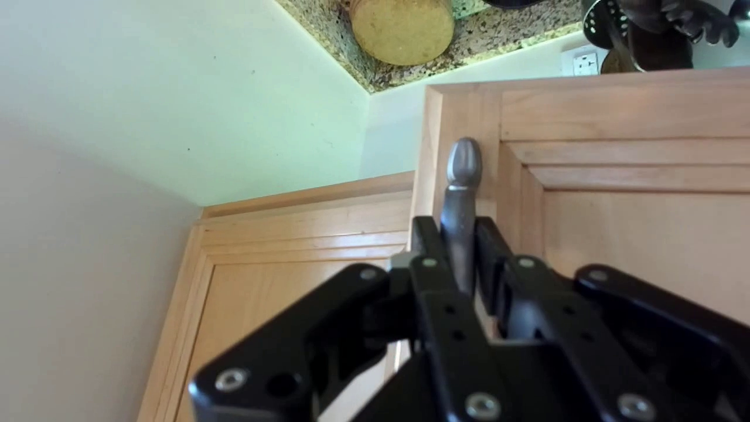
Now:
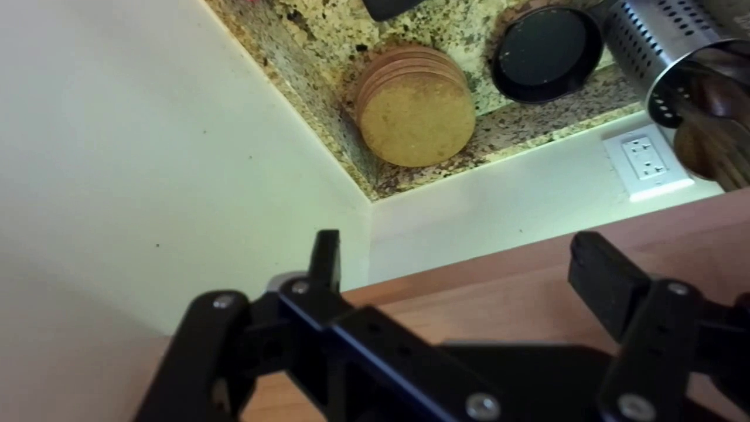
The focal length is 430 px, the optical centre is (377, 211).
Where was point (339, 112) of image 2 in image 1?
[338, 13]
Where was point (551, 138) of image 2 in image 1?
[519, 46]
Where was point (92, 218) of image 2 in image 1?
[144, 133]
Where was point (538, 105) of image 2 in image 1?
[517, 10]
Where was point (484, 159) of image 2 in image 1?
[462, 62]
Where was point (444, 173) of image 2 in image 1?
[428, 73]
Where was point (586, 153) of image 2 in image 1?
[544, 64]
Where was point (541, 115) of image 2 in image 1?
[516, 21]
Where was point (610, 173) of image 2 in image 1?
hidden
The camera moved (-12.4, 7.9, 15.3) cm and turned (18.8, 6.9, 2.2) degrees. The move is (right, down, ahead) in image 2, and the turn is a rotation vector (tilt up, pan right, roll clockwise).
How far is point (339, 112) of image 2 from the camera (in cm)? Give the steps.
Match in image 1: (338, 13)
Lens distortion: small
Corrected for the turn = (338, 13) rotated by (-18.8, -6.9, -2.2) degrees = (286, 167)
Parallax in y = 167 - 112 = 55 px
Pixels from centre = 167 - 211 = -44 px
Depth = (focal length * move down - pixels from centre * move ahead) / parallax = (430 * 7.9 - (-44) * 15.3) / 55 = (3397 - (-673.2)) / 55 = 4070.2 / 55 = 74.0 cm
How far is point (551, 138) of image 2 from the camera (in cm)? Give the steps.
Match in image 1: (519, 46)
Lens distortion: small
Corrected for the turn = (519, 46) rotated by (-18.8, -6.9, -2.2) degrees = (453, 193)
Parallax in x = 453 - 551 = -98 px
Pixels from centre = 453 - 377 = 76 px
Depth = (focal length * move right - pixels from centre * move ahead) / parallax = (430 * (-12.4) - 76 * 15.3) / (-98) = (-5332 - 1162.8) / (-98) = -6494.8 / (-98) = 66.3 cm
